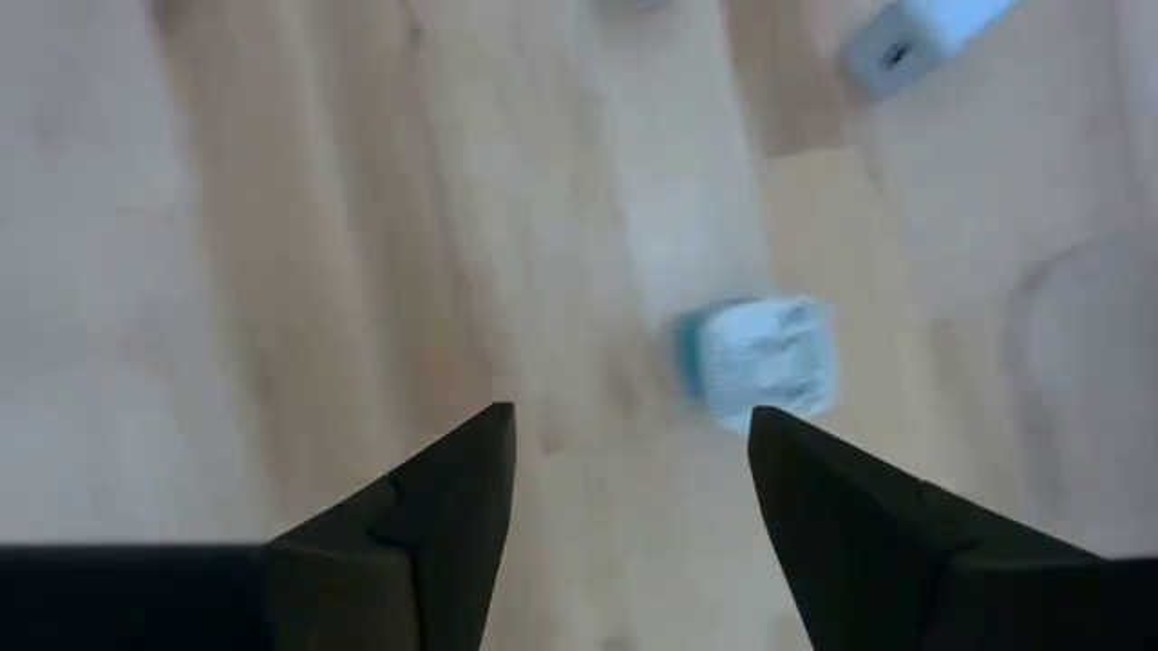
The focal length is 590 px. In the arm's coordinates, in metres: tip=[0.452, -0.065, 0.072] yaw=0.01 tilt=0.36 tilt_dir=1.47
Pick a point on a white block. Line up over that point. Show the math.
White block: pixel (905, 38)
Going straight down, the gripper lands at: (601, 384)
Error right in the image ≈ 0.085 m
Error up in the image ≈ 0.102 m
Image right, in the arm's axes = (cos(yaw), sin(yaw)) = (cos(0.01), sin(0.01)) = (1.000, 0.010)
Image up, in the arm's axes = (-sin(yaw), cos(yaw)) = (-0.010, 1.000)
Move = error right · image right + error up · image up = 0.085 · (1.000, 0.010) + 0.102 · (-0.010, 1.000) = (0.084, 0.103) m
New position = tip + move = (0.452, -0.065) + (0.084, 0.103) = (0.536, 0.038) m
Length of the move = √(0.084² + 0.103²) = 0.133 m
Lined up before the move (within 0.02 m)? 0.133 ≥ 0.02, so no
